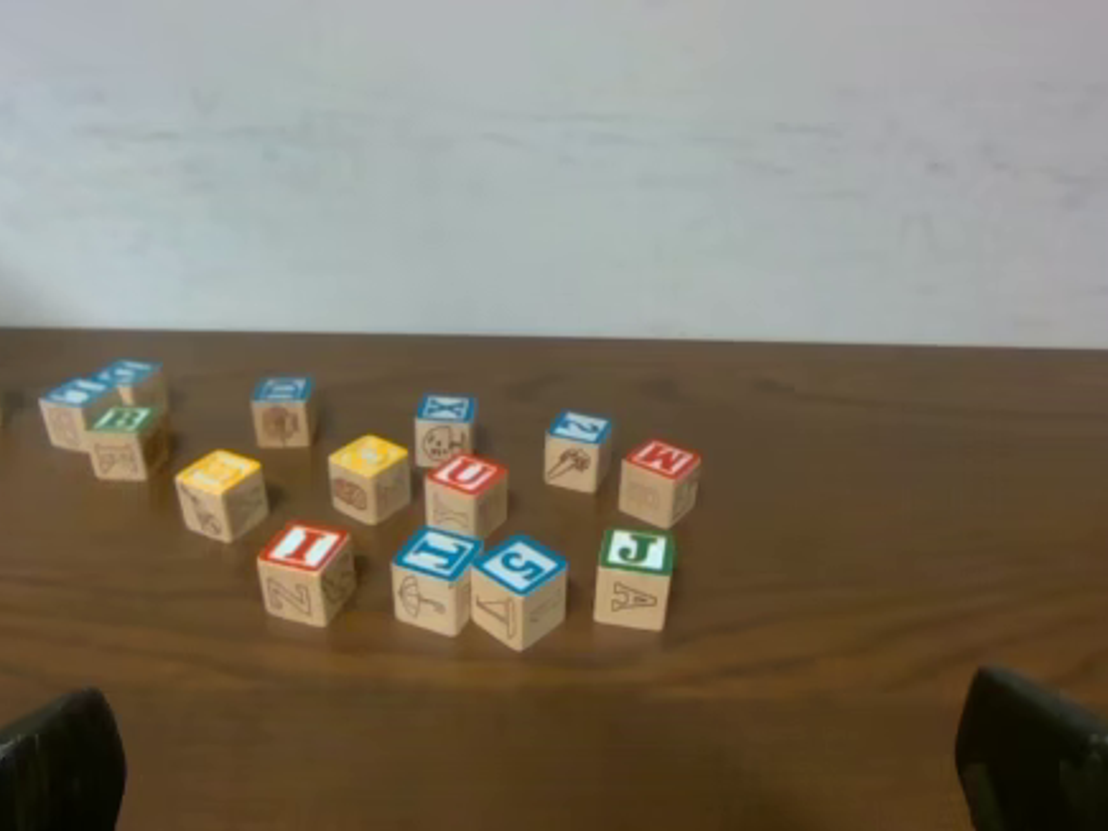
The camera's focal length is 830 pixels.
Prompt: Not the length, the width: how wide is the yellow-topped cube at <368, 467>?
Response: 3.7 centimetres

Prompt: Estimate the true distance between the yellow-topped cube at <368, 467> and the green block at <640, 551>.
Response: 13.9 centimetres

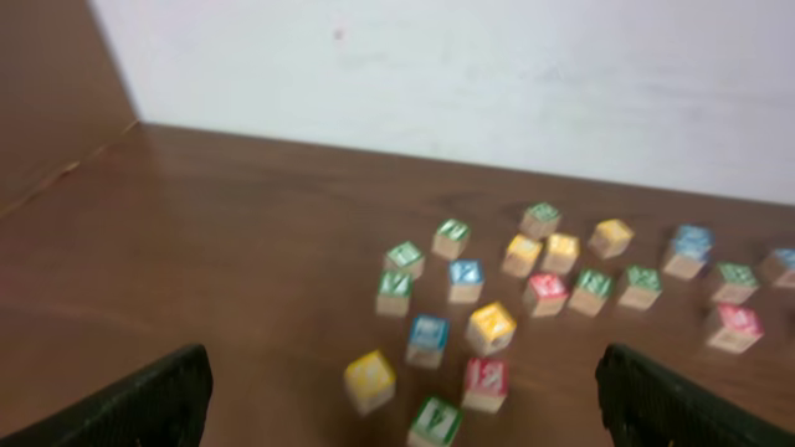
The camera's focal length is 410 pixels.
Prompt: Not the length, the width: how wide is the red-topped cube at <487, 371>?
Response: 3.5 centimetres

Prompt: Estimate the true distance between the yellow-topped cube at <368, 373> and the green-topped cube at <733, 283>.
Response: 38.7 centimetres

